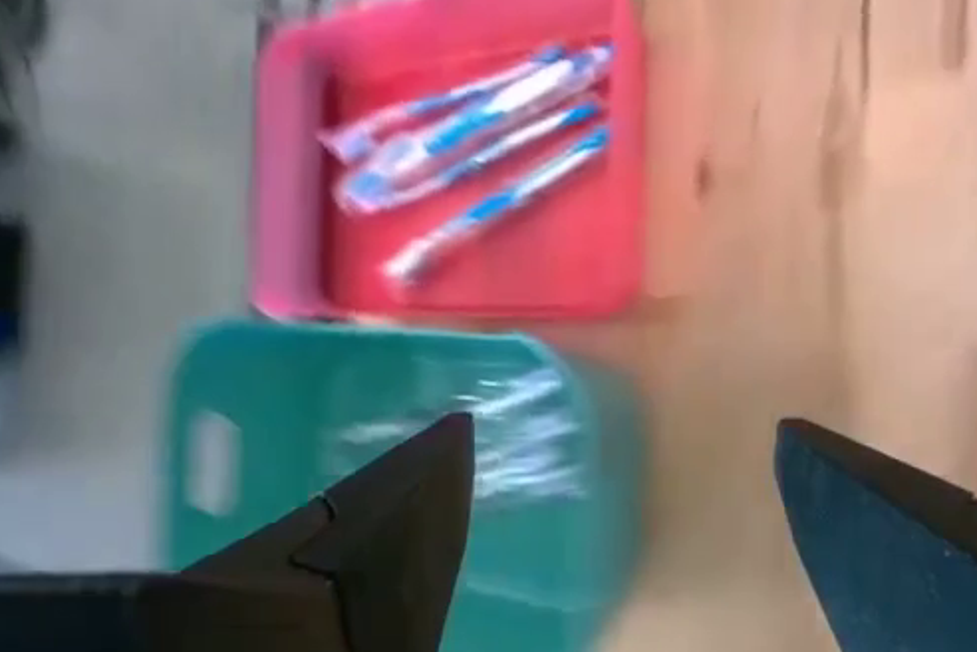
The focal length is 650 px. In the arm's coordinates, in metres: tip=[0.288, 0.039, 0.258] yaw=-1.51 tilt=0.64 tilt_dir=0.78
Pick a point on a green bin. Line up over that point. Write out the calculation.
Green bin: at (304, 408)
Spot straight below the gripper: (802, 416)
Offset right in the image ≈ -0.323 m
Offset up in the image ≈ 0.006 m
Image right, in the arm's axes = (cos(yaw), sin(yaw)) = (cos(-1.51), sin(-1.51)) = (0.061, -0.998)
Image up, in the arm's axes = (-sin(yaw), cos(yaw)) = (0.998, 0.061)
Move = offset right × image right + offset up × image up = -0.323 × (0.061, -0.998) + 0.006 × (0.998, 0.061) = (-0.014, 0.323) m
Goal = tip + move = (0.288, 0.039) + (-0.014, 0.323) = (0.274, 0.362) m
Length of the move = √((-0.014)² + 0.323²) = 0.323 m
Lined up already (within 0.02 m)? 0.323 ≥ 0.02, so no
